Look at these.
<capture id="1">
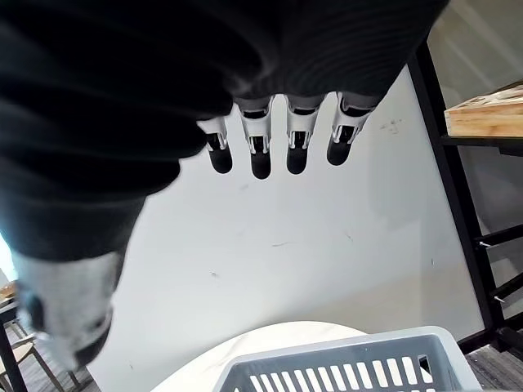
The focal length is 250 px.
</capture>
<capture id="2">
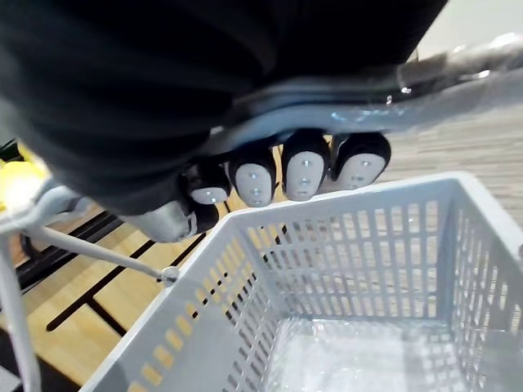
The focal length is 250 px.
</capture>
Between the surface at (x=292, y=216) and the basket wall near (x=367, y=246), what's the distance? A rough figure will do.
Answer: 90 mm
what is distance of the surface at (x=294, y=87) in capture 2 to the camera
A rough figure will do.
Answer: 69 mm
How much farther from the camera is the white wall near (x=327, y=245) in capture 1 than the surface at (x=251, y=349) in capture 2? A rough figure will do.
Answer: 338 mm
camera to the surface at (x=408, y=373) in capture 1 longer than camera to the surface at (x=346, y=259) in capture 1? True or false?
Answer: false
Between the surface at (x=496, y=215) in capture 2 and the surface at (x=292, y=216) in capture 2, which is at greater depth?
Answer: the surface at (x=292, y=216) in capture 2
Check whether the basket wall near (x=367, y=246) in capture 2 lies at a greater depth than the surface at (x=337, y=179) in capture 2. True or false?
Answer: true
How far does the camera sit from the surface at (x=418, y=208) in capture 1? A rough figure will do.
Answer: 644 mm
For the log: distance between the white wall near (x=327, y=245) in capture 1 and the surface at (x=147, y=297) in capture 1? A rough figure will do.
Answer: 501 mm
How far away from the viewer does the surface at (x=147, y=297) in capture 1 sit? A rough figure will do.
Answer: 664 mm
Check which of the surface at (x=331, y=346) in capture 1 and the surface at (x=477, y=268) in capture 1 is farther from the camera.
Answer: the surface at (x=477, y=268) in capture 1
